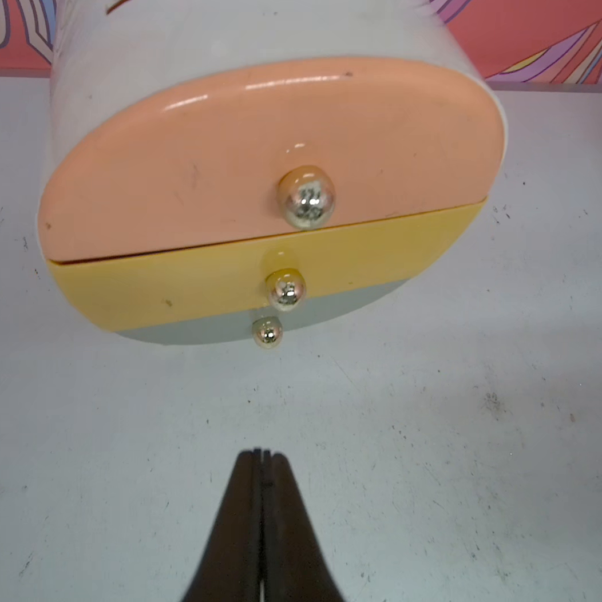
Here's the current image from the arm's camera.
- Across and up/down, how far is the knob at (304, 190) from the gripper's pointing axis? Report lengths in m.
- The gripper should go 0.016 m to the right and 0.045 m up.
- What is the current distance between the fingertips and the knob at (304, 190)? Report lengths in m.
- It measures 0.085 m.
